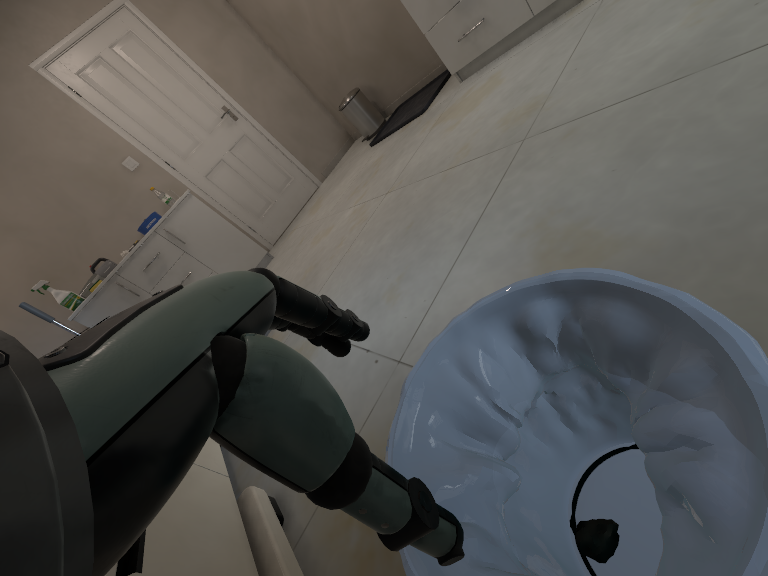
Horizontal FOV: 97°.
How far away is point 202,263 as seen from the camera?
103.92 inches

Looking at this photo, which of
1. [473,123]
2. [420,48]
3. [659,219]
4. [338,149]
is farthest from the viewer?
[338,149]

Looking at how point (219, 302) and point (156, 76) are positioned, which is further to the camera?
point (156, 76)

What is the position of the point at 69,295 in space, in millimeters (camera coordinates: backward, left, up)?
(-2281, 2097, -50)

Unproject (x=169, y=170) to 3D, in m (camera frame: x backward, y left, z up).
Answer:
(-2.850, 1.787, 0.979)

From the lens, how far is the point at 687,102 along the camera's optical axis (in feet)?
2.267

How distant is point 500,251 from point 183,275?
2.484 meters

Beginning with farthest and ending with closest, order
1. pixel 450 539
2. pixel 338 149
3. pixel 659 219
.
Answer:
pixel 338 149, pixel 659 219, pixel 450 539

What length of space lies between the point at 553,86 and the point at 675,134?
2.053 ft

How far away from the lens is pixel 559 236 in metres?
0.716

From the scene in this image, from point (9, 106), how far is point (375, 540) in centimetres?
353.2

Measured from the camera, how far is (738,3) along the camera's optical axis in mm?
762

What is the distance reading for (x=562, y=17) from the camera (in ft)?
4.926

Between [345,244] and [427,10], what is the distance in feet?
4.250

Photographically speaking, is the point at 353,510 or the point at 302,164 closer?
the point at 353,510

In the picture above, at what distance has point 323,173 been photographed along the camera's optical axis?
355.7 centimetres

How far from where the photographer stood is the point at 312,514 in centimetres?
73.3

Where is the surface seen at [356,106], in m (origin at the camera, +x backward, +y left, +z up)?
(-2.921, 0.235, 1.550)

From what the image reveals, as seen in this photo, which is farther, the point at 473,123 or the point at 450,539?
the point at 473,123

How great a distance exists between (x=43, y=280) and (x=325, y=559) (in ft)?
8.836

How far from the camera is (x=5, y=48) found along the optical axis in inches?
91.88

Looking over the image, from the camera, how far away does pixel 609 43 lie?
1.064 metres

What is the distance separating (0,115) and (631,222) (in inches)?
144.04
